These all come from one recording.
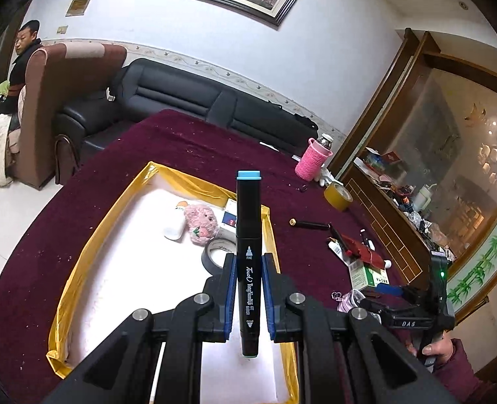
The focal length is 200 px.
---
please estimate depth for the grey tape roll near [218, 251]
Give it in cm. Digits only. 28.3
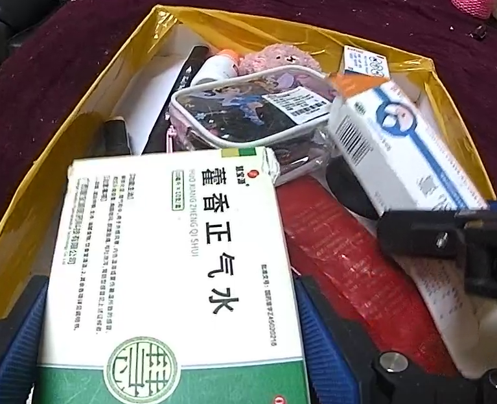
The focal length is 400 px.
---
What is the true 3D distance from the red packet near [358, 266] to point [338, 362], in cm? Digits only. 8.7
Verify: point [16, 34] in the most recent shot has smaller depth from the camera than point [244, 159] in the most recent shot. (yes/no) no
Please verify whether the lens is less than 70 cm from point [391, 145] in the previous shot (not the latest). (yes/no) no
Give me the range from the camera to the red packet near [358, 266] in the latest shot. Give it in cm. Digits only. 16.7
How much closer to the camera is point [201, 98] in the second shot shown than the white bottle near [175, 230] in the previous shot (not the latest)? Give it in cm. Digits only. 4.8
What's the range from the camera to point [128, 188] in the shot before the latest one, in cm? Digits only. 23.7
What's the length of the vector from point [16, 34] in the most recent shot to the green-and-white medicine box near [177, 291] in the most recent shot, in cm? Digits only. 123.7
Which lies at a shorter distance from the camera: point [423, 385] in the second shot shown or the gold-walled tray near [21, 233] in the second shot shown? point [423, 385] in the second shot shown
